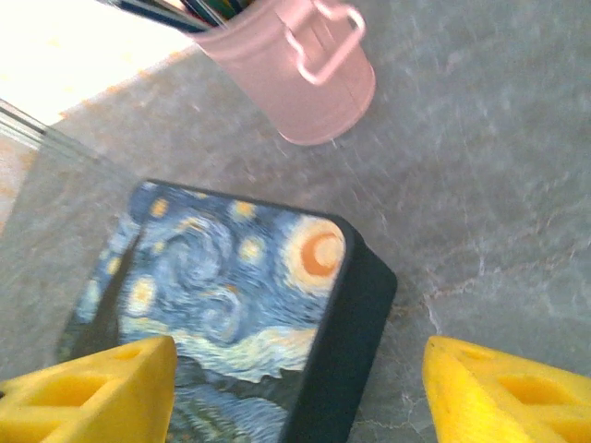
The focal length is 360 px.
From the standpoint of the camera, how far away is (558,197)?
186 millimetres

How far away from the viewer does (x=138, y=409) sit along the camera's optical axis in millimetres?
73

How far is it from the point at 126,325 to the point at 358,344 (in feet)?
0.416

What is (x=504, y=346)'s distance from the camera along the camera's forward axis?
0.564 feet

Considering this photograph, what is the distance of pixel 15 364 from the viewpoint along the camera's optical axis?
0.374 metres

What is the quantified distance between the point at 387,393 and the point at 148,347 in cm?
14.8

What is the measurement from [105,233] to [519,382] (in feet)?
1.322

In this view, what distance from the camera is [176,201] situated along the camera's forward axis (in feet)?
0.715

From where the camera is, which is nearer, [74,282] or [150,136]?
[74,282]

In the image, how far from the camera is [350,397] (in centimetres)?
18.0

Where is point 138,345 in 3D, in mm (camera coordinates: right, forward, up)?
(-38, 84, -30)

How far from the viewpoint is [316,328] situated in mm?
143

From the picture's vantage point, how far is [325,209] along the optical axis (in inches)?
10.06

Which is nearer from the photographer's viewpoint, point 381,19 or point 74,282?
point 381,19

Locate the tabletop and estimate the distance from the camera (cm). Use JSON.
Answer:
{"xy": [480, 185], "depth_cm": 20.8}

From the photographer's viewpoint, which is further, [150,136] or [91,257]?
[150,136]

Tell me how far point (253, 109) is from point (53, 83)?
421mm

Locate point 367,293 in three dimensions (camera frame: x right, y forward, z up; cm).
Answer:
(3.3, 17.2, -3.6)
